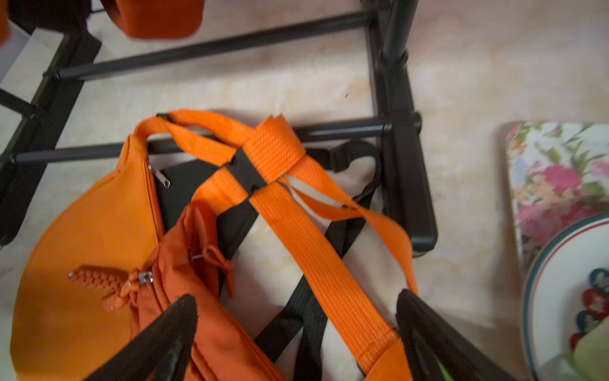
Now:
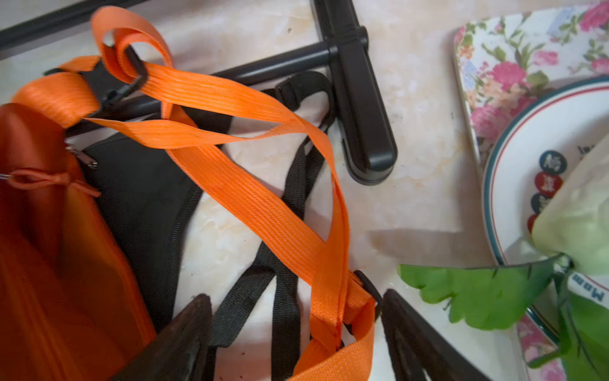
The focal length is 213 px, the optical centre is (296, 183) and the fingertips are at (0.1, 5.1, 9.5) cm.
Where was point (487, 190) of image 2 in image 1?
[528, 296]
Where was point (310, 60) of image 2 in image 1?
[365, 132]
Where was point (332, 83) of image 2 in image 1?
[381, 152]
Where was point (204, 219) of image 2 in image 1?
[246, 251]
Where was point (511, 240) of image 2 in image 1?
[549, 355]
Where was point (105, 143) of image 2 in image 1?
[179, 167]
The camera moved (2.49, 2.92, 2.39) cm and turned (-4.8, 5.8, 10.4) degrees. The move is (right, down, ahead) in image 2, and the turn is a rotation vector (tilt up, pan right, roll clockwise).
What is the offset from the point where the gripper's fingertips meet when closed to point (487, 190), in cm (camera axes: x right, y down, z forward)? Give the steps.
Same point in image 1: (528, 296)
Lens distortion: small, but non-square pixels can throw off triangulation
Estimated depth ~ 15.7 cm
Right of the camera = (x - centre x) * depth / focal length = (487 - 296) * 15.7 / 213 = 14.1 cm
Down from the camera = (y - centre y) * depth / focal length = (190 - 183) * 15.7 / 213 = 0.5 cm
From the fingertips = (right, down, depth) - fingertips = (14.1, 0.5, 15.7) - (0.1, 5.1, 9.5) = (14.0, -4.6, 6.2) cm
Between the fingers? no
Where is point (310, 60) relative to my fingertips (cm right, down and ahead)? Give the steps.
Same point in image 1: (365, 132)
Lens distortion: small, but non-square pixels can throw off triangulation
Estimated depth ~ 20.2 cm
Right of the camera ~ 1.3 cm
Down from the camera ~ -10.8 cm
From the fingertips = (right, down, depth) - fingertips = (1.3, -10.8, 20.2) - (0.1, 5.1, 9.5) = (1.2, -15.9, 10.7) cm
Between the fingers? no
